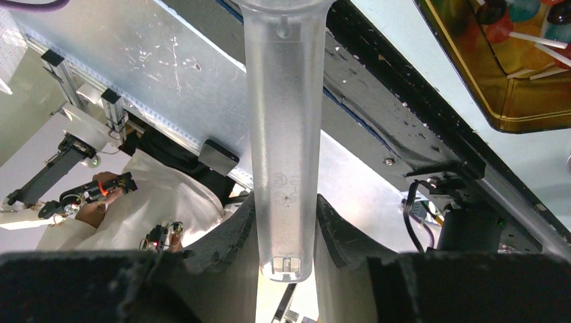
Input: Say how far the surface at (248, 41) is from the scratched sheet-metal plate at (135, 54). Report lengths in cm. Roughly is fine.
Output: approx 42 centimetres
Input: Which is the more distant of the surface at (470, 85) and the scratched sheet-metal plate at (135, 54)?
Output: The farther one is the scratched sheet-metal plate at (135, 54).
Input: How far from the camera would you say the surface at (514, 20) is (cm)? Roughly is fine.
Output: It's roughly 16 centimetres from the lens.
Input: From the camera's point of view, is the surface at (539, 45) or the surface at (513, 185) farther away?
Output: The surface at (513, 185) is further.
Input: Tell me the distance between the camera and the surface at (106, 74). Report lengths in cm. Roughly is fine.
Output: 55 centimetres, roughly.
Input: Report the depth value at the surface at (248, 41). Report lengths in cm. Roughly is fine.
Output: That's 9 centimetres.
Input: Estimate the camera's range to the surface at (132, 27). Report lengths in cm. Roughly is fine.
Output: Approximately 37 centimetres.
